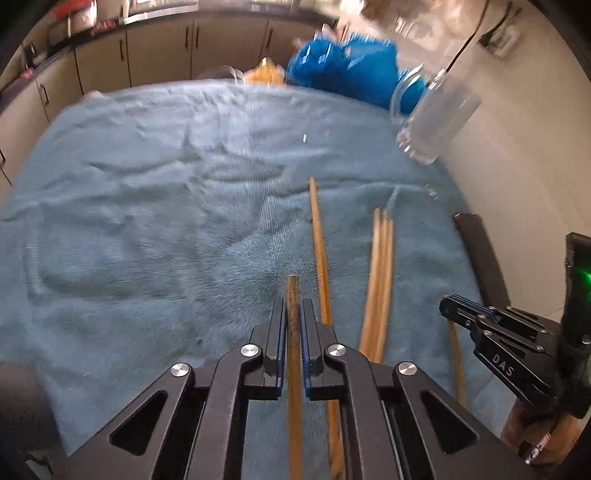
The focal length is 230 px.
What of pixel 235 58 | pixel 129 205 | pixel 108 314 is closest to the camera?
pixel 108 314

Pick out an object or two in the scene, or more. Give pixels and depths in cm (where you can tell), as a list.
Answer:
- thin brown wooden chopstick (294, 314)
- single stick (318, 236): 18.0 cm
- bright blue crumpled bag (343, 69): 41.9 cm

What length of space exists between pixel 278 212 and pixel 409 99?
56.9 cm

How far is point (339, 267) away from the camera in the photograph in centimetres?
17.5

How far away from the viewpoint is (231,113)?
232 millimetres

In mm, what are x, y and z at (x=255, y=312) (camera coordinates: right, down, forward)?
(-25, 43, 143)

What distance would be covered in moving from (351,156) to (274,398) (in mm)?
254

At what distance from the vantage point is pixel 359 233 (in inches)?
7.72

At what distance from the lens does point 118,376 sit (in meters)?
0.095

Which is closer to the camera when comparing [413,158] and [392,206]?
[392,206]

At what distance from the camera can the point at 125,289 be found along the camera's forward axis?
0.123 m

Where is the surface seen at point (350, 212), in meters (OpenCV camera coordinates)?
(0.053, -0.032, 0.204)

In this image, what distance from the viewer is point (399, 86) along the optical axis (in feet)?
0.790

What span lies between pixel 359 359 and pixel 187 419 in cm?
6.0

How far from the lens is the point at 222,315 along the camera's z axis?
0.136 m

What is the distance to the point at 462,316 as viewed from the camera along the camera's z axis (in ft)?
0.492

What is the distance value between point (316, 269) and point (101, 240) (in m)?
0.173

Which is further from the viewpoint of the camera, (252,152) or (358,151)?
(358,151)
